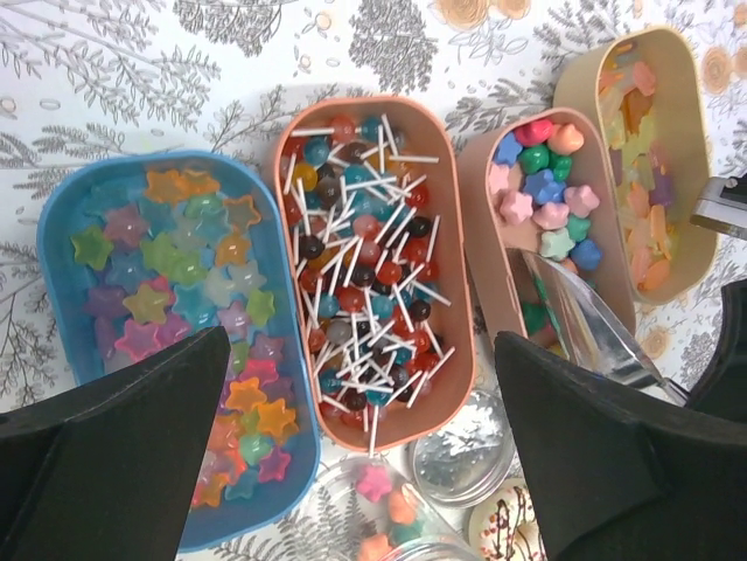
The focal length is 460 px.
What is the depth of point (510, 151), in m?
0.29
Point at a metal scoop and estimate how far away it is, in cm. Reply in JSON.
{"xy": [598, 344], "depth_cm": 27.1}
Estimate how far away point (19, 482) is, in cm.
6.1
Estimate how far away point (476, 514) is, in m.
0.33
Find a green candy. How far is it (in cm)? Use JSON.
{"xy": [532, 158], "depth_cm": 30.3}
